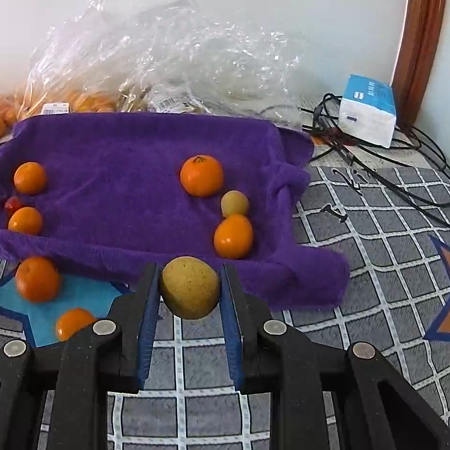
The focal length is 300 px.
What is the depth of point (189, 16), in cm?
38.2
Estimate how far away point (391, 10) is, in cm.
36.6
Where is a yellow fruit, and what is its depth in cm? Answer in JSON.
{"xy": [189, 286], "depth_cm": 10.4}
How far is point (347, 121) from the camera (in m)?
0.38
